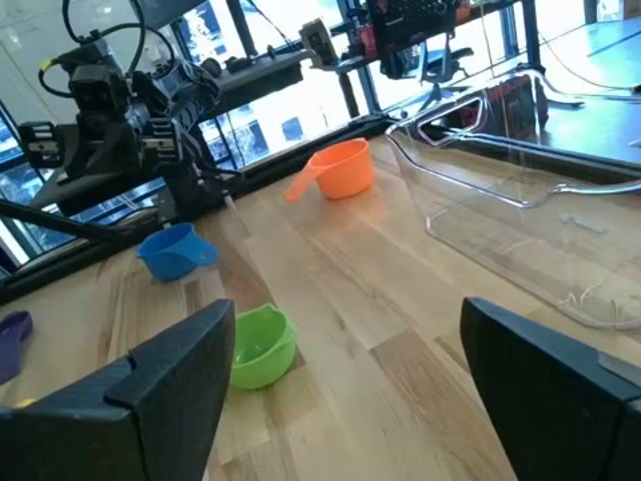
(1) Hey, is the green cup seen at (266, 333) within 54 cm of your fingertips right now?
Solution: yes
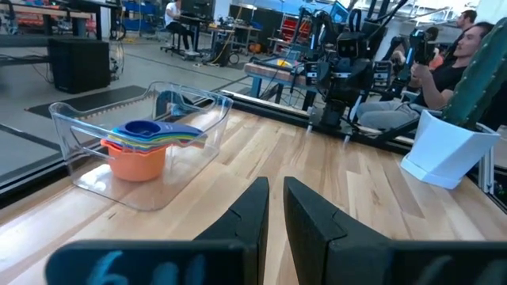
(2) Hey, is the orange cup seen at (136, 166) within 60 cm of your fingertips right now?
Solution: yes
